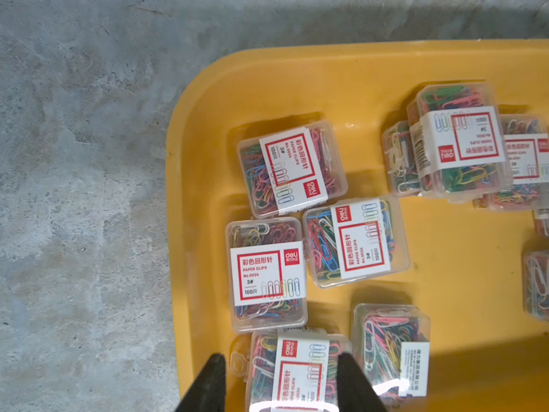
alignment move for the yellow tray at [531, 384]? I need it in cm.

right 20.6 cm, then down 13.6 cm

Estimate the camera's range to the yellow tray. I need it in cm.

approximately 22.7 cm

